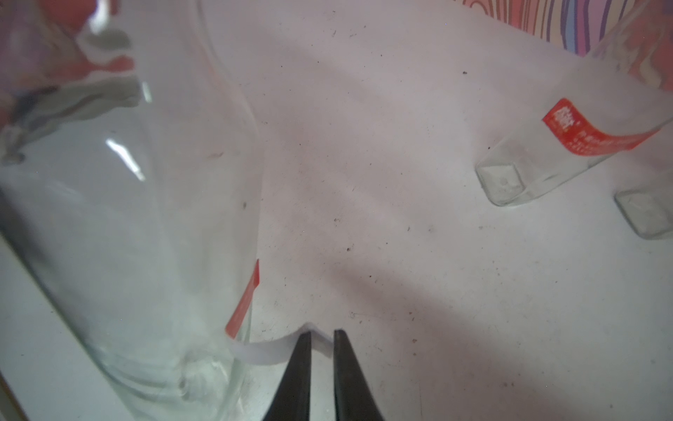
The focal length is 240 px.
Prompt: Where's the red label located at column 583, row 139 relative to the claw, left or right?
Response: It's right for the red label located at column 583, row 139.

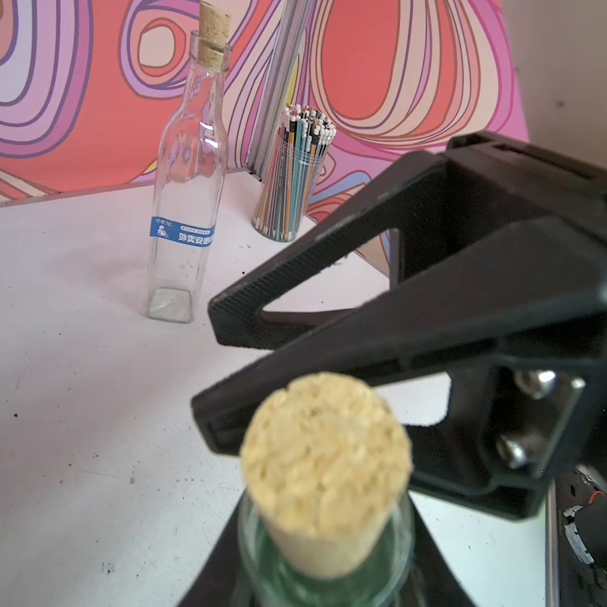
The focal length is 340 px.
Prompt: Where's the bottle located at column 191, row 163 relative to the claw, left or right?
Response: It's left for the bottle located at column 191, row 163.

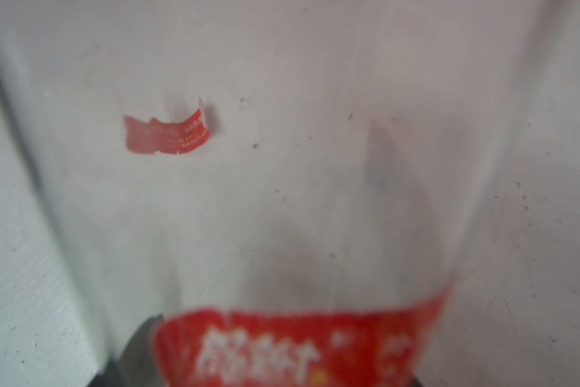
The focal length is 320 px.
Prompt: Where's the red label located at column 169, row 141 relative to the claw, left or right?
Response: It's left for the red label located at column 169, row 141.

